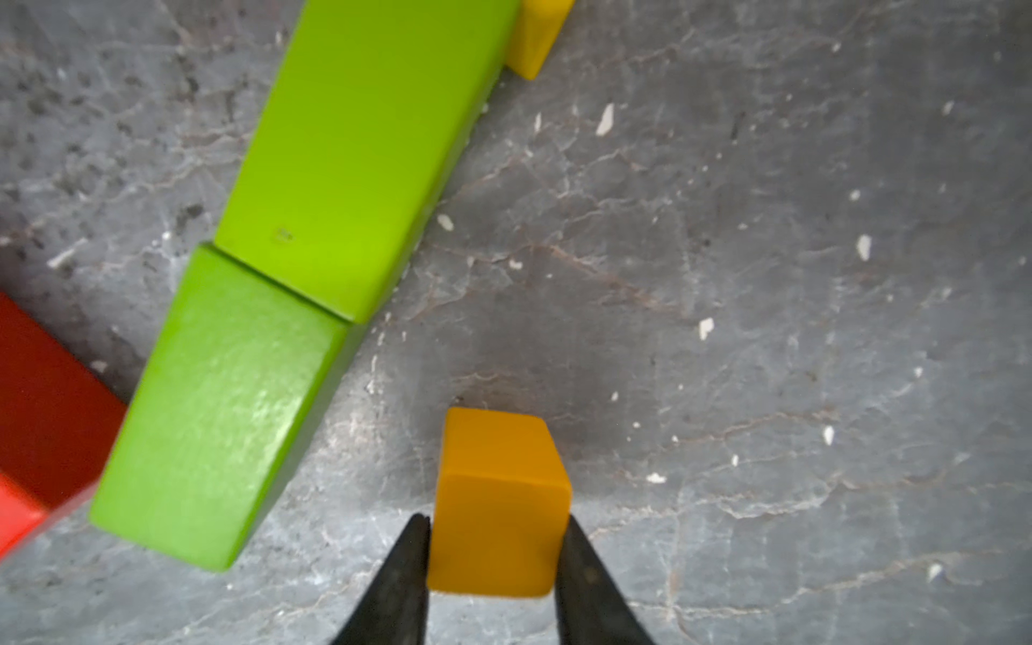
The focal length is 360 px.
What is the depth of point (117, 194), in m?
0.086
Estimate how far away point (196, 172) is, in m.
0.086
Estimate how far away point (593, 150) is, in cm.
9.3
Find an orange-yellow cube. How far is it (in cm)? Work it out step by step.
Location: (500, 463)
Endpoints: (436, 498), (570, 513)
Size in pixels = √((570 − 436)² + (513 − 498)²) = 135 px
Real size ≈ 2.9 cm
Depth = focal length × real size / size in pixels = 360 × 2.9 / 135 = 7.7 cm
